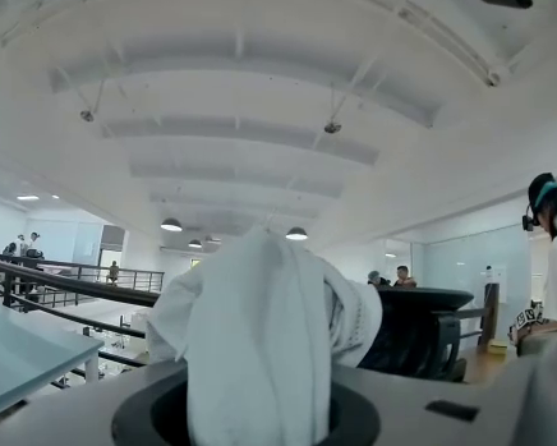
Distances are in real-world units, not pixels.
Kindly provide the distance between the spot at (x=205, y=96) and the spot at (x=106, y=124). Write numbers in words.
six feet
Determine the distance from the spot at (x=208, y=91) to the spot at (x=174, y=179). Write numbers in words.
eight feet
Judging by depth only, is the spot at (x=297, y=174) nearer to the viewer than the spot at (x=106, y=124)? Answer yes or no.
no
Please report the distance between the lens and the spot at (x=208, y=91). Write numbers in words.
eight feet
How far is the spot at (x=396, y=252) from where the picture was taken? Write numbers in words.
fourteen feet
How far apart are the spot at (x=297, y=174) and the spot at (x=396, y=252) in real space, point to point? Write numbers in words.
nine feet
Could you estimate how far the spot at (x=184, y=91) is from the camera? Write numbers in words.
eight feet
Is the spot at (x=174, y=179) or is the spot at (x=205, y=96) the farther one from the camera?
the spot at (x=174, y=179)
